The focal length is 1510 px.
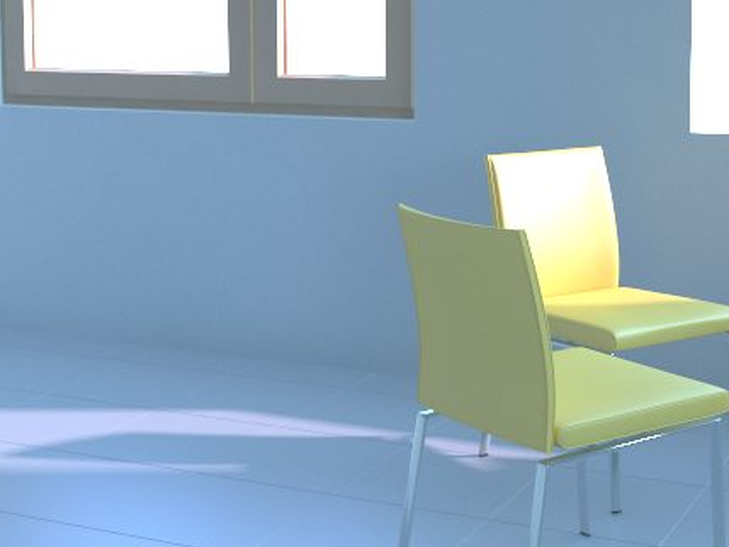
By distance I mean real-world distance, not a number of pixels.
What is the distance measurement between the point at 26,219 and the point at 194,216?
0.62 meters

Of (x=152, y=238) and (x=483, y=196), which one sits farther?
(x=152, y=238)

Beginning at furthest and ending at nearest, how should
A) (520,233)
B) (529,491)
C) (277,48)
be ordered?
1. (277,48)
2. (529,491)
3. (520,233)

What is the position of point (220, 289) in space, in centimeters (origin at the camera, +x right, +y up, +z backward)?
(-43, -5, -447)

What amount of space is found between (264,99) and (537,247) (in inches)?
47.7

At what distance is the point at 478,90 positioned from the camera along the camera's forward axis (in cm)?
401

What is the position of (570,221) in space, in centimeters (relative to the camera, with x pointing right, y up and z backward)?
(48, 12, -352)

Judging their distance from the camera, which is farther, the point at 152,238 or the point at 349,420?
the point at 152,238

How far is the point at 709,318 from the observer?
3.24 m

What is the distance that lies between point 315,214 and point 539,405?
1.90 metres

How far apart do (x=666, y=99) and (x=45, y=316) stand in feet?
6.90

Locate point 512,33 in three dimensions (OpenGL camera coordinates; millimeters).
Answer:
(390, 634, -3938)

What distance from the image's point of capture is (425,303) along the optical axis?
2671 mm

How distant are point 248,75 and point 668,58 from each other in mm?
1254

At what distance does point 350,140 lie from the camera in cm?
420

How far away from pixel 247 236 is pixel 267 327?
269 mm

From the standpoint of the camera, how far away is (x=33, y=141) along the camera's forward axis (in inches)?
184

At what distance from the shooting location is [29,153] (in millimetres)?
4690

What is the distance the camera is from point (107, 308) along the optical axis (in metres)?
4.66

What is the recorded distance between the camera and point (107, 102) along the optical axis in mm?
4622

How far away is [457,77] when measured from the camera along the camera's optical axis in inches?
158

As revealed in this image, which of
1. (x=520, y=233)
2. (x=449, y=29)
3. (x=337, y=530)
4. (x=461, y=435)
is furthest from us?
(x=449, y=29)

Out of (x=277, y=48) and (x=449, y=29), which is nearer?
(x=449, y=29)
